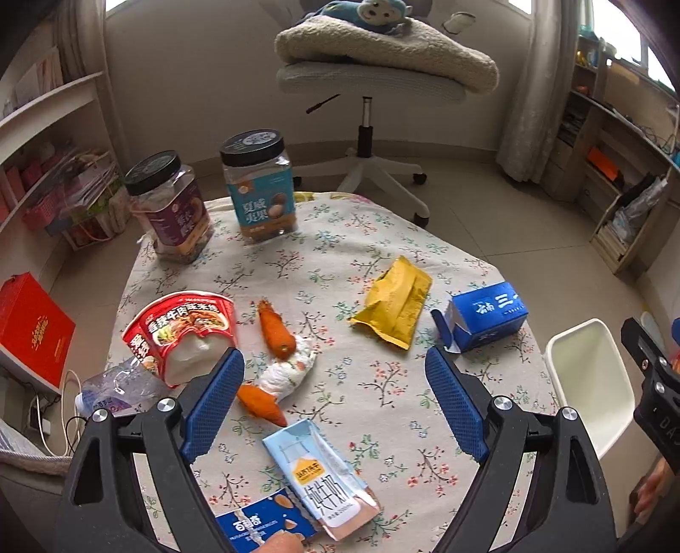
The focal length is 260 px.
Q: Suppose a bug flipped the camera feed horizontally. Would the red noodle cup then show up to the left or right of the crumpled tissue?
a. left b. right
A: b. right
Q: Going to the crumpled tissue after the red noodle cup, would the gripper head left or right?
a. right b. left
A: a. right
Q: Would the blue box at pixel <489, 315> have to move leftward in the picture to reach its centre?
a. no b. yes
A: b. yes
